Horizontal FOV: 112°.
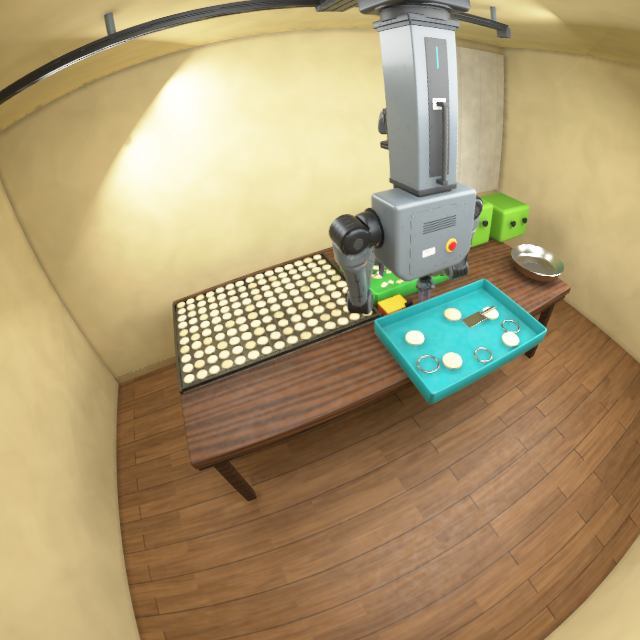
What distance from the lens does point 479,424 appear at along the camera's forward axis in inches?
82.54

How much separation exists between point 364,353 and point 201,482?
148.3cm

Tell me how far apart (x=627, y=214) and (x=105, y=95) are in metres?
4.189

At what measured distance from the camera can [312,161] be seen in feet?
7.849

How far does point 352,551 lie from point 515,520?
3.407ft

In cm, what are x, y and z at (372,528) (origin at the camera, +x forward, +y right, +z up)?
(168.1, 31.7, -126.0)

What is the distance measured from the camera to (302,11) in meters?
1.206

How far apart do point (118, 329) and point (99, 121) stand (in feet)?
5.734

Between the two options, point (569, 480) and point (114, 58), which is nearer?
point (114, 58)

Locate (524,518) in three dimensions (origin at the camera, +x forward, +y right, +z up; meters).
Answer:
(1.508, 1.288, -1.250)

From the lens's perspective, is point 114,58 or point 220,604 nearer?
point 114,58

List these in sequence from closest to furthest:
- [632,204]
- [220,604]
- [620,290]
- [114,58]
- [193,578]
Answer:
[114,58], [220,604], [193,578], [632,204], [620,290]

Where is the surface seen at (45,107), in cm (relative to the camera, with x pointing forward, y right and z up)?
(130.7, -185.3, 143.5)

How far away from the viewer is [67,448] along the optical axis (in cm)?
158.9

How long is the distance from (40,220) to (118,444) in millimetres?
1928

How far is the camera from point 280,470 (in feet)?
6.757

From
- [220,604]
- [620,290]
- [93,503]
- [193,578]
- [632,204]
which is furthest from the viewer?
[620,290]

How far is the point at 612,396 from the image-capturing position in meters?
1.956

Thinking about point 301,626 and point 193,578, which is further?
point 193,578

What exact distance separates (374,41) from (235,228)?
6.352 feet

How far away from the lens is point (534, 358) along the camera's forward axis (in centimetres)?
243.8

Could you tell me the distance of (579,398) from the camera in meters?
2.040

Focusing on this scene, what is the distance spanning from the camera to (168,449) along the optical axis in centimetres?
224.4
